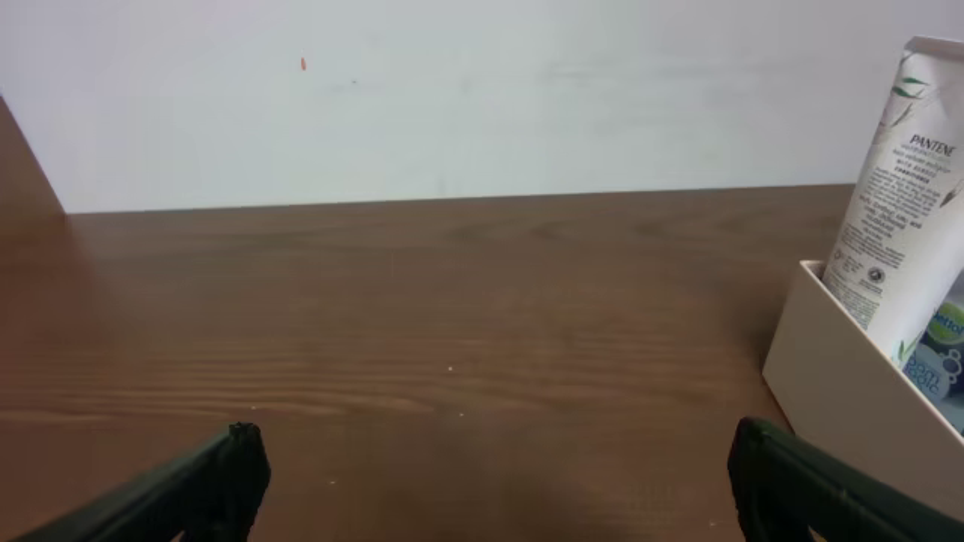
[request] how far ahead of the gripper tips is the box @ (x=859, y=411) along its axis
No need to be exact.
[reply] The box @ (x=859, y=411) is 11 cm ahead.
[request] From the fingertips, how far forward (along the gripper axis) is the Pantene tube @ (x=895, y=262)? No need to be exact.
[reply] Roughly 14 cm ahead of the tips.
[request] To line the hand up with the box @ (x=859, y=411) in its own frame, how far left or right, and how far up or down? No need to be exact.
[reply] It's 18 cm right and 9 cm down in the gripper's frame.
